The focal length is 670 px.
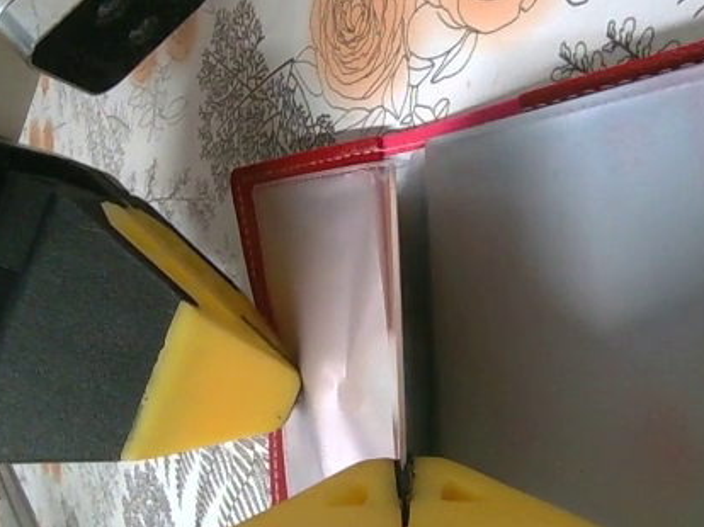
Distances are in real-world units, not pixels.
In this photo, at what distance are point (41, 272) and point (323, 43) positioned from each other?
0.266ft

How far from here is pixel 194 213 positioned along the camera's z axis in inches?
9.04

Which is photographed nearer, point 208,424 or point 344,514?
point 344,514

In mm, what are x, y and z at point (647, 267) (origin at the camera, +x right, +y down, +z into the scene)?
(40, 1, 87)

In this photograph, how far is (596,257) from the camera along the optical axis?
3.68 inches

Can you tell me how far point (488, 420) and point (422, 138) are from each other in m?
0.055

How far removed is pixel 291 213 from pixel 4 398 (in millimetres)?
73

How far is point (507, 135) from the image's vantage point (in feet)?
0.347

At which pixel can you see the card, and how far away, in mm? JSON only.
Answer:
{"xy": [402, 327], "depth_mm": 126}

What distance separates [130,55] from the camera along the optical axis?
0.165 m

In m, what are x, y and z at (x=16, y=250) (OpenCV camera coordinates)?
(-0.070, -0.003, 0.142)

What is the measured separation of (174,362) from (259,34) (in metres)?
0.097

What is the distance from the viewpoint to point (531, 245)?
0.341ft

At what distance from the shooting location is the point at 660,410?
3.43 inches

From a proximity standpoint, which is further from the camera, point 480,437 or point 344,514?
point 480,437

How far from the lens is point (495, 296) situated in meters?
0.112

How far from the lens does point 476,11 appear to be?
0.387 feet

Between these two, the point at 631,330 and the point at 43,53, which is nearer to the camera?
the point at 631,330
